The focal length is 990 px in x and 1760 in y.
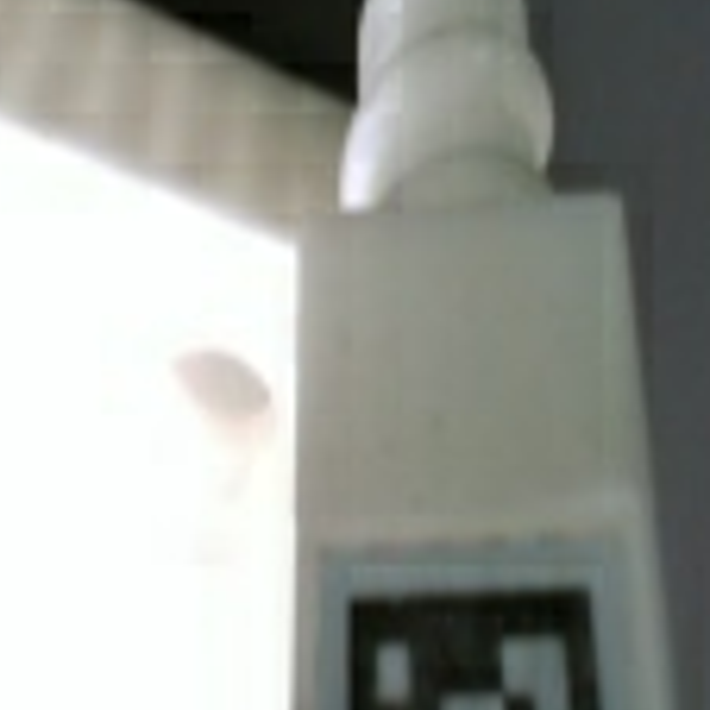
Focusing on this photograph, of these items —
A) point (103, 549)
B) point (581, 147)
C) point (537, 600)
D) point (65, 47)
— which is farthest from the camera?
point (103, 549)

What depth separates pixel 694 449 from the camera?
194 mm

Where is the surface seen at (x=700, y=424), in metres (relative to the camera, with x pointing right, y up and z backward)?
(0.068, -0.008, -0.192)

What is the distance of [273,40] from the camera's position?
166mm

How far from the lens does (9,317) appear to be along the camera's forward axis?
17.7cm

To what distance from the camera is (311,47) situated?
166 mm

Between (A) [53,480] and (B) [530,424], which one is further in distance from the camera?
(A) [53,480]

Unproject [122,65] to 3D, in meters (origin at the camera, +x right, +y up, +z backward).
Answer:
(-0.035, 0.024, -0.150)

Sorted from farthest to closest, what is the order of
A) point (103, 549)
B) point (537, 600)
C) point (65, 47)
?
point (103, 549)
point (65, 47)
point (537, 600)

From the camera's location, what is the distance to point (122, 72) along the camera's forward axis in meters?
0.15

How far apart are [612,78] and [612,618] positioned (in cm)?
10.6

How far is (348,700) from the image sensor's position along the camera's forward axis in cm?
7.4

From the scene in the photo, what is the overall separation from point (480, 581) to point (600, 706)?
0.01m

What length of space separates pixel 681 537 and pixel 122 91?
0.400ft

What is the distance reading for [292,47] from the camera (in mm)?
166

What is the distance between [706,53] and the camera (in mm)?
167

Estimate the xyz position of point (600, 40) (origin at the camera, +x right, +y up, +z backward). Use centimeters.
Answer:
(4.2, 3.0, -16.6)

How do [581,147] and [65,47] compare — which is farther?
[581,147]

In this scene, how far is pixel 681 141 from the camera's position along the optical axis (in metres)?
0.17
